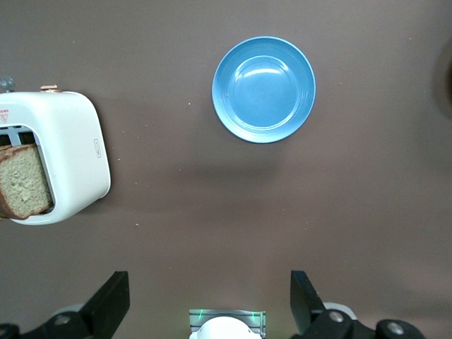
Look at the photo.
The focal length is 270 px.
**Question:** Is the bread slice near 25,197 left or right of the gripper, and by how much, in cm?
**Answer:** Left: 30.7cm.

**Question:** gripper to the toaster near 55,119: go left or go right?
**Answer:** Left.

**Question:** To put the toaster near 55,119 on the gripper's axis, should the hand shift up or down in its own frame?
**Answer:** Up.

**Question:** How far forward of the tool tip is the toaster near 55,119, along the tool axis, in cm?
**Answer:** 29.3cm.

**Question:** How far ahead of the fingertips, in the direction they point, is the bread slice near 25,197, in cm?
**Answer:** 26.0cm.

